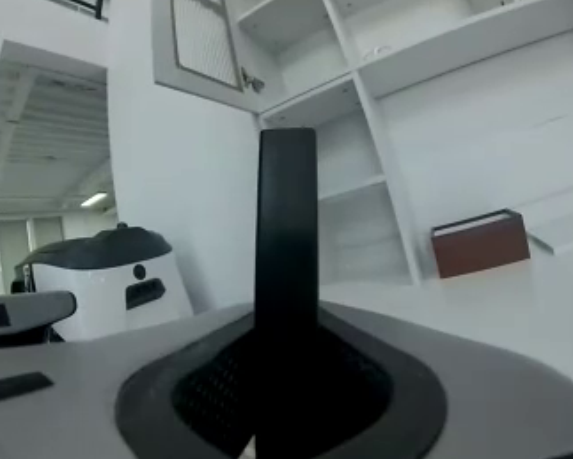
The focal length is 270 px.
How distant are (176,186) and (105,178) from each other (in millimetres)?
4527

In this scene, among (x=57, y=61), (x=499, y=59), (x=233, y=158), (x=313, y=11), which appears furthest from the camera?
(x=57, y=61)

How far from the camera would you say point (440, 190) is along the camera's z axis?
27.13 inches

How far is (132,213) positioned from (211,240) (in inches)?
27.54

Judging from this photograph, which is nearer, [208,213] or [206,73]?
[206,73]

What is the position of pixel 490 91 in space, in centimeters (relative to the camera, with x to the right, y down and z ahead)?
(57.4, -35.8, 56.7)

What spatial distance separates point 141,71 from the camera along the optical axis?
1.33 meters

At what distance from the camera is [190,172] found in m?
1.19

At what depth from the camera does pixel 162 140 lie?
4.167ft

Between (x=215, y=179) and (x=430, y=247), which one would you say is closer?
(x=430, y=247)

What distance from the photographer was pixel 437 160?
0.68 metres

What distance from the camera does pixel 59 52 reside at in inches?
48.81

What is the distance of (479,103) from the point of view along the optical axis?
0.59m

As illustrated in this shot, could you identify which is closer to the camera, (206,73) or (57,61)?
(206,73)

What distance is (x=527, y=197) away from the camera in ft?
1.89

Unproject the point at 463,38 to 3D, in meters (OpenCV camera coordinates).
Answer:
(0.403, -0.408, 0.430)

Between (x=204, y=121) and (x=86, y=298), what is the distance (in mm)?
835

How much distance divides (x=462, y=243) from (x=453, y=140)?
316 mm

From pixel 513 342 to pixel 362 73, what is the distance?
582mm

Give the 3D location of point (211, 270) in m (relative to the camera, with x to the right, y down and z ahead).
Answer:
(-0.330, 0.188, 1.196)

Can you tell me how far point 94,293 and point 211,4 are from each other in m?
0.93

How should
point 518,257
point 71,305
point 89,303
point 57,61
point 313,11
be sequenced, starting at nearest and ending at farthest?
point 71,305 < point 518,257 < point 313,11 < point 89,303 < point 57,61

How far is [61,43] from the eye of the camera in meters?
1.24
